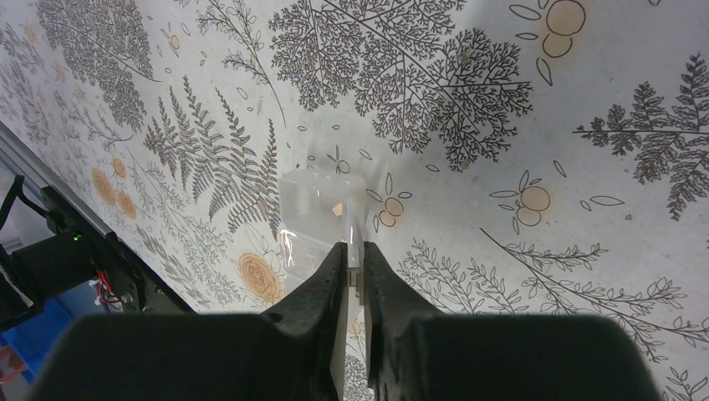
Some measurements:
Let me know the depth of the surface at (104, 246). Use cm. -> approx. 39.9 centimeters
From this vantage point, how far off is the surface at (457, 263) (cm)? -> approx. 16.3 centimeters
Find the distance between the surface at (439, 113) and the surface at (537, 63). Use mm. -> approx. 37 millimeters
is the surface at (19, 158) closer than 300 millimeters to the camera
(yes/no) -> no
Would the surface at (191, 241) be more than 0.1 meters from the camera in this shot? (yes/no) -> yes
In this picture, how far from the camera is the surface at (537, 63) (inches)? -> approx. 4.6 inches
